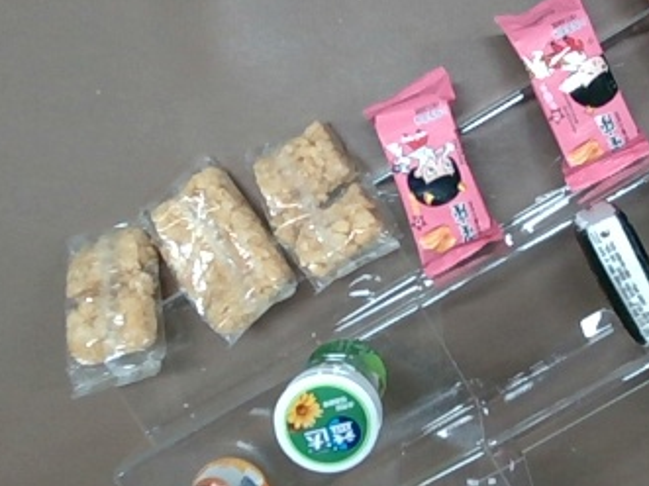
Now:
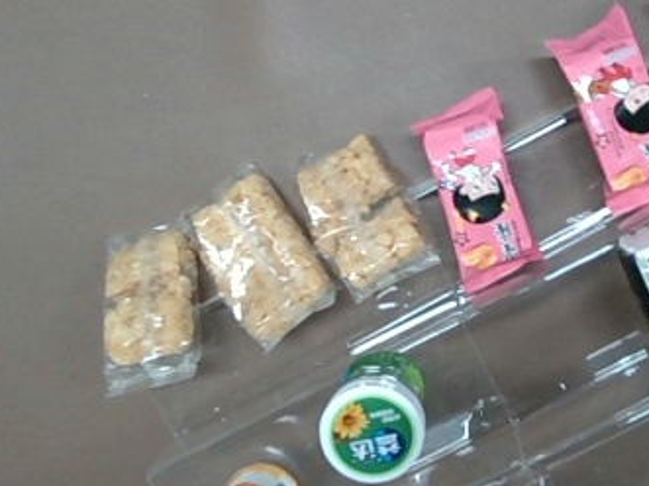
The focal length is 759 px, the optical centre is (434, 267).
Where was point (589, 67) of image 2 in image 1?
[539, 42]
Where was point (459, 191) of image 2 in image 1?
[414, 173]
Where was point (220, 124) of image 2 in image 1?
[174, 118]
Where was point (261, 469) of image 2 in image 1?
[227, 463]
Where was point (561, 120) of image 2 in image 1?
[518, 97]
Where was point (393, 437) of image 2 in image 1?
[347, 426]
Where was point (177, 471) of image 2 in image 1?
[148, 469]
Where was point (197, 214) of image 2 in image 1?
[155, 210]
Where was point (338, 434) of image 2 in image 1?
[292, 424]
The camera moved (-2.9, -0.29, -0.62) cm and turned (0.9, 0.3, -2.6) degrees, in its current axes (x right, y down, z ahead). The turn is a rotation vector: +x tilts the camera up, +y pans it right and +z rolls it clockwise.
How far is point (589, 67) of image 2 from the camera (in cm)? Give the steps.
In image 1: (539, 42)
Lens distortion: small
Without the rotation = (539, 42) rotated by (-0.9, -0.3, 2.6) degrees = (544, 60)
Shift in x = 544 − 589 = -45 px
Pixels from centre = 544 − 434 = 110 px
Depth = (focal length × move right − pixels from centre × move ahead) ÷ shift = (759 × (-2.9) − 110 × (-0.62)) ÷ (-45) = (-2201.1 − (-68.2)) ÷ (-45) = -2132.9 ÷ (-45) = 47.4 cm
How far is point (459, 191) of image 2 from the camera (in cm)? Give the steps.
In image 1: (414, 173)
Lens distortion: small
Without the rotation = (414, 173) rotated by (-0.9, -0.3, 2.6) degrees = (414, 184)
Shift in x = 414 − 459 = -45 px
Pixels from centre = 414 − 434 = -20 px
Depth = (focal length × move right − pixels from centre × move ahead) ÷ shift = (759 × (-2.9) − (-20) × (-0.62)) ÷ (-45) = (-2201.1 − 12.4) ÷ (-45) = -2213.5 ÷ (-45) = 49.2 cm
